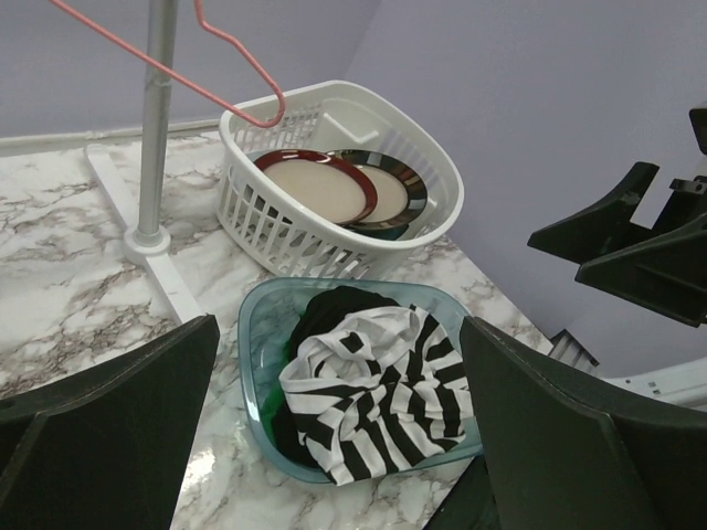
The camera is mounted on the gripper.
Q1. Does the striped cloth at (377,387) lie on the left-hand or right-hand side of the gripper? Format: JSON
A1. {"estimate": "right"}

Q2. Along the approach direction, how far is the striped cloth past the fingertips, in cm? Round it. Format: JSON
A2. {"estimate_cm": 12}

